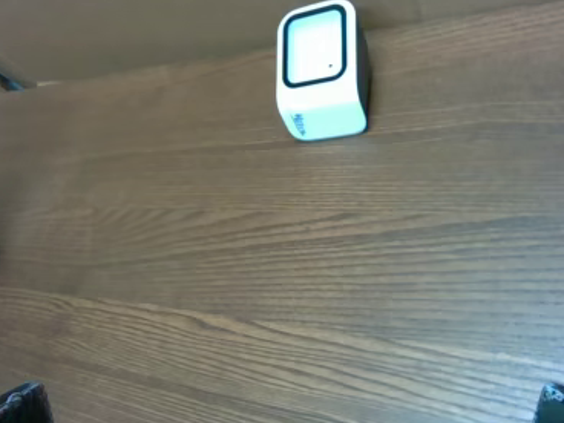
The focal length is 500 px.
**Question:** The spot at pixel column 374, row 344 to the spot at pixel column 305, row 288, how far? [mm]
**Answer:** Straight line: 88 millimetres.

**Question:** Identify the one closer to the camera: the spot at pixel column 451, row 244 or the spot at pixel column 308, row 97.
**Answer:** Closer: the spot at pixel column 451, row 244

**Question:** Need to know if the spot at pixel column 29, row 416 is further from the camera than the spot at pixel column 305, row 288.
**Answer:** nope

